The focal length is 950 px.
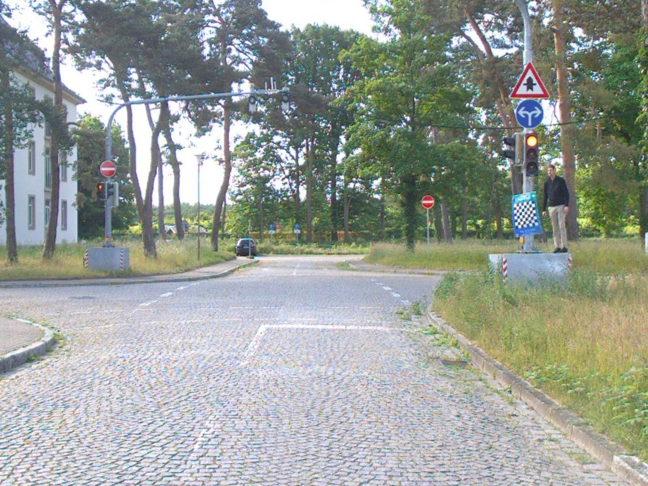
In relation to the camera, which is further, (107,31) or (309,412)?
(107,31)

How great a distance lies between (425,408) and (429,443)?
148 centimetres

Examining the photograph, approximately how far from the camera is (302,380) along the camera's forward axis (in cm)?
1014

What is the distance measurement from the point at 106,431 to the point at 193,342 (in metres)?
6.49

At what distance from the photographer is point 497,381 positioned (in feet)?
36.3

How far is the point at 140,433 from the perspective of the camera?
292 inches

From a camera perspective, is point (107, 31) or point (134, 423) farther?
point (107, 31)

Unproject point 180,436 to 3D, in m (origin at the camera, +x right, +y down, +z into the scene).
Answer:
(-1.11, 1.42, 7.33)

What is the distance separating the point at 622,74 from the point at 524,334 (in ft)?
124

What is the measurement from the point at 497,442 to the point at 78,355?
24.8 ft

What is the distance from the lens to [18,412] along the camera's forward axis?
8729 mm

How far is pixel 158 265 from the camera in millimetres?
41743

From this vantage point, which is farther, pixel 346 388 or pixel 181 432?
pixel 346 388

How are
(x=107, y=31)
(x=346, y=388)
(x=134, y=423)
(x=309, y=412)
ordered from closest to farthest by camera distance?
(x=134, y=423), (x=309, y=412), (x=346, y=388), (x=107, y=31)

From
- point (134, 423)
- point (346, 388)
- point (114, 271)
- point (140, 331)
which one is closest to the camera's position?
point (134, 423)

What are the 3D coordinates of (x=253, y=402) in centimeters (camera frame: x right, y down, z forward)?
(-65, 141, 879)

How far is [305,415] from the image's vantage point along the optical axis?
324 inches

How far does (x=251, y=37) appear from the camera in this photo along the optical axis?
2526 inches

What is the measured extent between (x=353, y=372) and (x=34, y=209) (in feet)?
188

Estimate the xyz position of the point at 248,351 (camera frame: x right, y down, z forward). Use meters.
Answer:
(-1.02, 1.40, 12.82)

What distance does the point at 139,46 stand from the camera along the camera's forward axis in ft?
134

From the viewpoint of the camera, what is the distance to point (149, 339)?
48.5 feet

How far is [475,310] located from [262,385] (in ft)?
21.8
